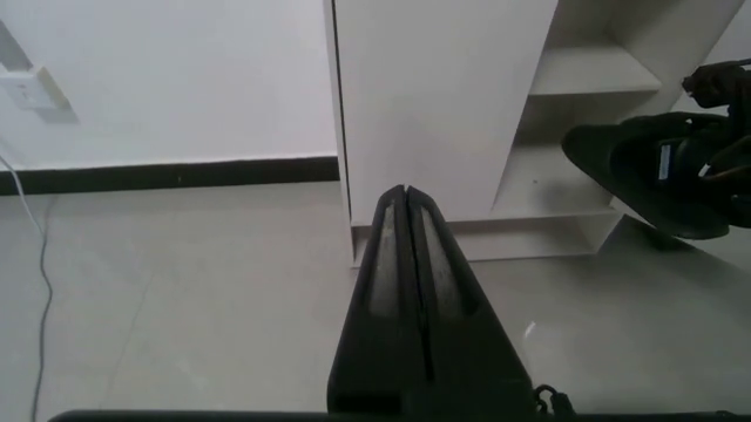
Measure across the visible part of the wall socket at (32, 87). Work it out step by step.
Actual size ≈ 6.3 cm
Opposite edges: (31, 69), (35, 109)
Size in pixels = √((35 − 31)² + (109 − 69)²) = 40 px
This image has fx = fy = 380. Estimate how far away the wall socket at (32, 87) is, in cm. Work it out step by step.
Depth = focal length × actual size ÷ size in pixels = 380 × 6.3 ÷ 40 = 59.9 cm
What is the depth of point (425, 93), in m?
0.403
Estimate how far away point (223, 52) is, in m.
0.577
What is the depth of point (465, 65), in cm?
38.3
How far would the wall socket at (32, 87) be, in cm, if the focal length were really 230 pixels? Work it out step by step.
Depth = focal length × actual size ÷ size in pixels = 230 × 6.3 ÷ 40 = 36.2 cm
